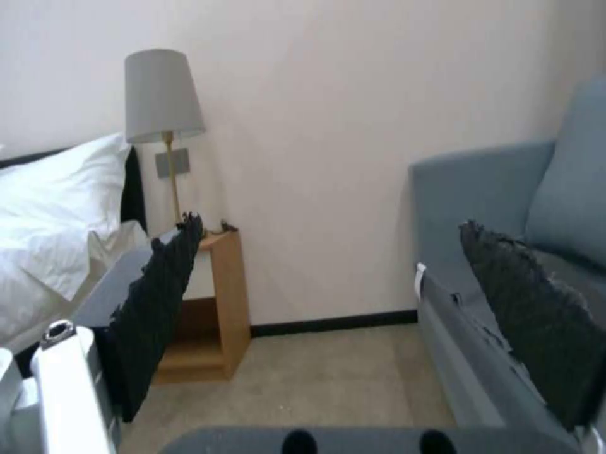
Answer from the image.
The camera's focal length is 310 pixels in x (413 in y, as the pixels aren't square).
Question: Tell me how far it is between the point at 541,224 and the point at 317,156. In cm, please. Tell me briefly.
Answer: Approximately 88 cm.

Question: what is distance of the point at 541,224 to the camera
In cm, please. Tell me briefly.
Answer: Looks like 103 cm.

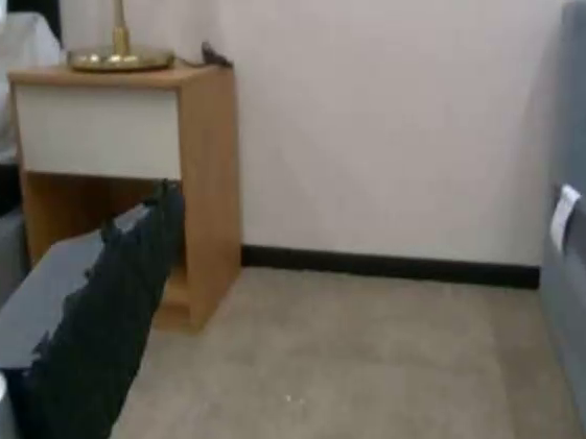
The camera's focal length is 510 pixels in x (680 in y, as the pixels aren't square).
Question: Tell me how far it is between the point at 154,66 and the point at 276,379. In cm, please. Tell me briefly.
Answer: Approximately 59 cm.

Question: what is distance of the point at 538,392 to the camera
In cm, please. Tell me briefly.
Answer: Looks like 96 cm.

